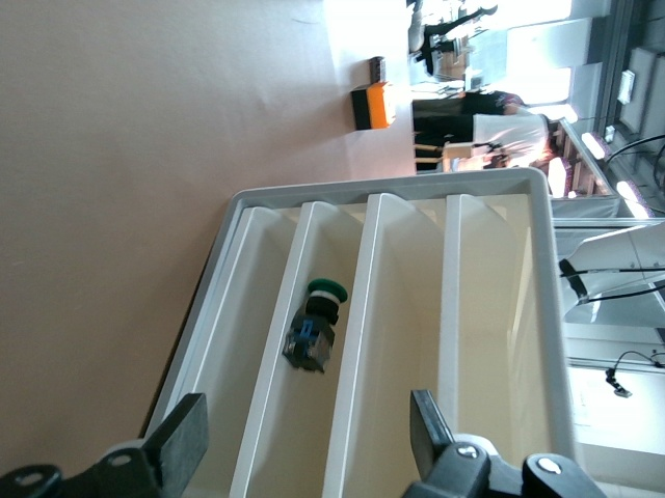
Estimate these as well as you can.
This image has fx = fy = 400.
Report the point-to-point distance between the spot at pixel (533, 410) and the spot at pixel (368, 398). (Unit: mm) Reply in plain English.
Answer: The vector from the spot at pixel (533, 410) to the spot at pixel (368, 398) has a length of 114 mm.
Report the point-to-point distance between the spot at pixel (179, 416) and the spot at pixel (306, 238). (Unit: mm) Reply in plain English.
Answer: The vector from the spot at pixel (179, 416) to the spot at pixel (306, 238) has a length of 244 mm.
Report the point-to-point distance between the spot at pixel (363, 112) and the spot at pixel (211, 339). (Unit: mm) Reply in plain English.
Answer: The vector from the spot at pixel (363, 112) to the spot at pixel (211, 339) has a length of 575 mm.
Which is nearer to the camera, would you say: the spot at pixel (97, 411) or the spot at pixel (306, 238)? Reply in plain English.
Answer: When the spot at pixel (97, 411) and the spot at pixel (306, 238) are compared by distance to the camera, the closer is the spot at pixel (97, 411).
